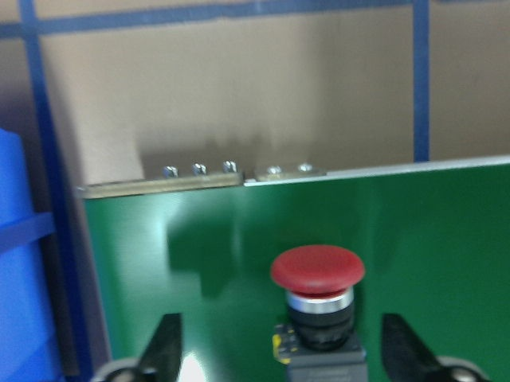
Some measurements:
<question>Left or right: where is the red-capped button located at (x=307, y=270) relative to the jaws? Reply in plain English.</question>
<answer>In the photo, the red-capped button located at (x=307, y=270) is found to the right of the gripper.</answer>
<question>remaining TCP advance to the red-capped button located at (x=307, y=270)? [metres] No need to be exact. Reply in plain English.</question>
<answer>Counting only the direction the gripper points, the red-capped button located at (x=307, y=270) is ahead of the jaw tips by 0.02 metres.</answer>
